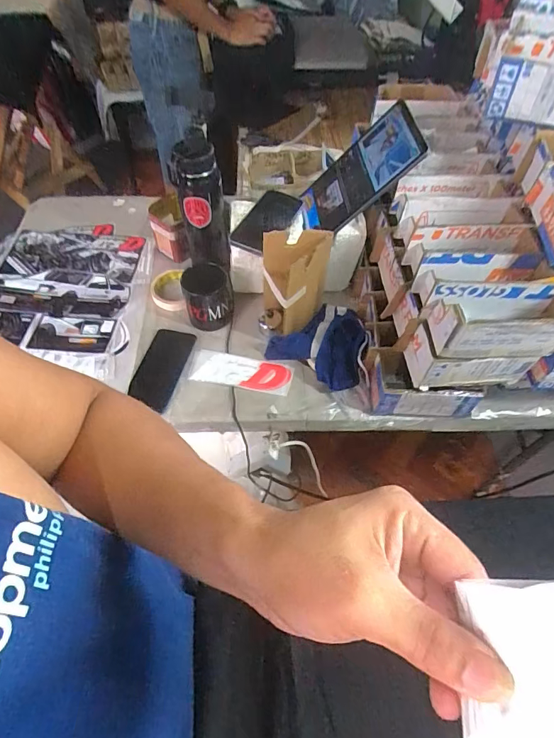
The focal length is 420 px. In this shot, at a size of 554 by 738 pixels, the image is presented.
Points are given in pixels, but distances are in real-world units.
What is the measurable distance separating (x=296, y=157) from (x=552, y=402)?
75.7 cm

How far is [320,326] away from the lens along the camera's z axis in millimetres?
786

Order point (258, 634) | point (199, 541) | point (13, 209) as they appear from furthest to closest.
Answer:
1. point (13, 209)
2. point (258, 634)
3. point (199, 541)

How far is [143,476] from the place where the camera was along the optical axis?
0.939ft

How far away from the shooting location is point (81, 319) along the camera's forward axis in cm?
83.6

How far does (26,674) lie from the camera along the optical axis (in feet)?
0.639

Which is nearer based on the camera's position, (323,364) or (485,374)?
(485,374)

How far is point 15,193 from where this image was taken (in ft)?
6.306

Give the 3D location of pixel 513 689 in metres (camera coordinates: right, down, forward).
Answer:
(0.090, 0.122, 0.162)

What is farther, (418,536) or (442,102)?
(442,102)

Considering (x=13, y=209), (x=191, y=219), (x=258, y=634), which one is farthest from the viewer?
(x=13, y=209)

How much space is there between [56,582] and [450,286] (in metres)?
0.527

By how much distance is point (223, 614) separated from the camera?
0.438 m

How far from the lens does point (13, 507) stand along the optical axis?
20.2 centimetres

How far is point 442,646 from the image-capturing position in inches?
6.54

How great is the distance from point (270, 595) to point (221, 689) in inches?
11.58

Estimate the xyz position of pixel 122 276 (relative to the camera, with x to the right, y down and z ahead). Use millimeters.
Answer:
(-333, -200, 912)

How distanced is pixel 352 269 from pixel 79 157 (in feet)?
7.621

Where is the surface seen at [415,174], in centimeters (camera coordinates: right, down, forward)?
(22.8, -32.2, 69.8)

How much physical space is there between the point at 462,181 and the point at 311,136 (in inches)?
34.19

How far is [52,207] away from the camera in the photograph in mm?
1090

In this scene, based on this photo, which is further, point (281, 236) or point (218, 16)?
point (218, 16)

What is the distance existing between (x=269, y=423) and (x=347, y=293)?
13.11 inches
